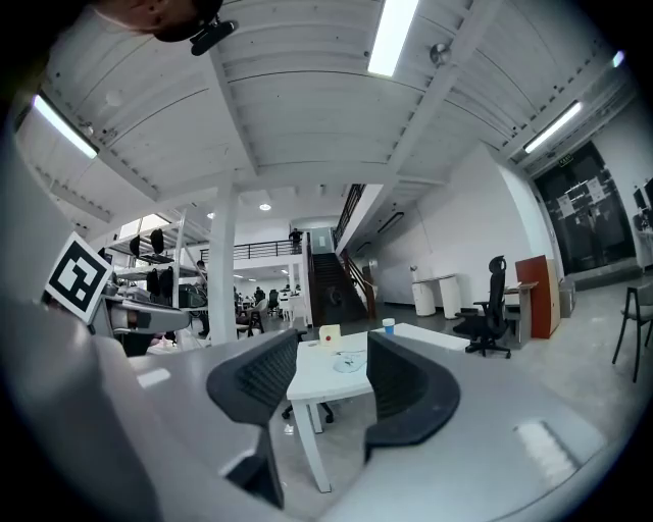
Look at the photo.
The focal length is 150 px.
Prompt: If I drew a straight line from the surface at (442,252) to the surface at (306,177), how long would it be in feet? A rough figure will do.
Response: about 9 feet

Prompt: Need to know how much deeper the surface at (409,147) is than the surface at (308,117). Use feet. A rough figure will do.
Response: about 1 foot

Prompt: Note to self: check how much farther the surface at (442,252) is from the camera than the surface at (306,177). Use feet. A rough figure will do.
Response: about 2 feet

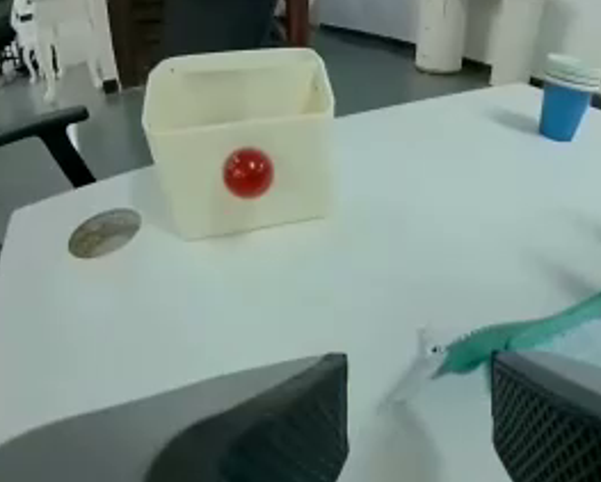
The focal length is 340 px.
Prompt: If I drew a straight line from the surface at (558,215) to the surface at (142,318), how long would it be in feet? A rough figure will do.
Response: about 1 foot

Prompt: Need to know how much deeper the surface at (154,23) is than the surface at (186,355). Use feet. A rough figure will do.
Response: about 8 feet

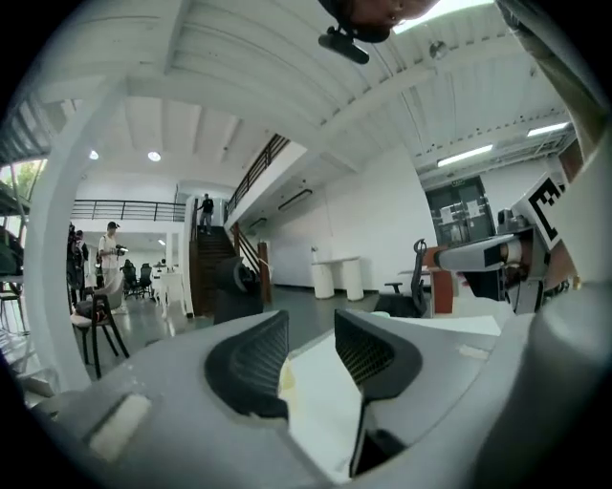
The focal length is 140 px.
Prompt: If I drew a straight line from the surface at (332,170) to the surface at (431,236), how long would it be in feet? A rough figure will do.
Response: about 7 feet

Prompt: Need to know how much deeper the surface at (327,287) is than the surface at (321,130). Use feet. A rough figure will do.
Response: about 4 feet

